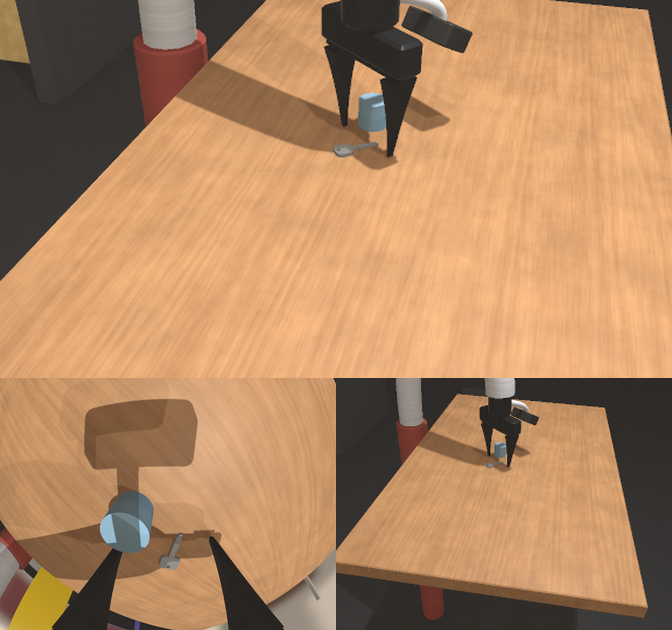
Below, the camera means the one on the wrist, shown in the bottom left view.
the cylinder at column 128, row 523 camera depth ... 74 mm
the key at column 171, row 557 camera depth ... 124 mm
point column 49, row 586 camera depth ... 1024 mm
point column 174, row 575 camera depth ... 144 mm
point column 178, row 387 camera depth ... 65 mm
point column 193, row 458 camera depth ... 87 mm
